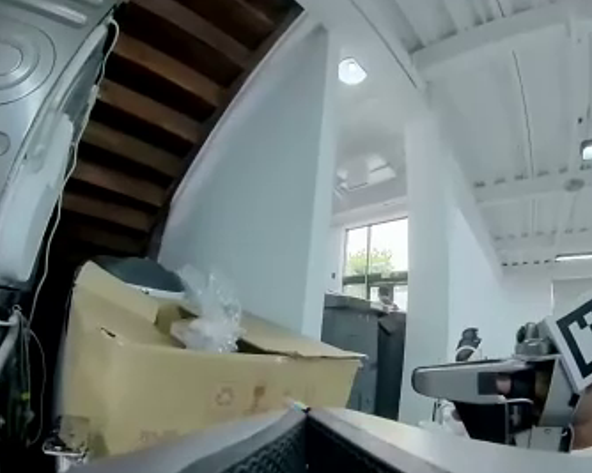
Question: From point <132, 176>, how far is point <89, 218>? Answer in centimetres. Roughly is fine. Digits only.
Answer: 48

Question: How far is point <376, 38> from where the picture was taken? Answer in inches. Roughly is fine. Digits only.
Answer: 51

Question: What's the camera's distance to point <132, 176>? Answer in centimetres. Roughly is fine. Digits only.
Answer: 173

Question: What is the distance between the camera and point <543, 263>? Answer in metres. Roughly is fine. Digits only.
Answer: 4.70

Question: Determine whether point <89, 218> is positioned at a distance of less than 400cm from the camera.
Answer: yes

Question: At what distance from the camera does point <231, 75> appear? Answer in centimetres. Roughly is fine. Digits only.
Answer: 152

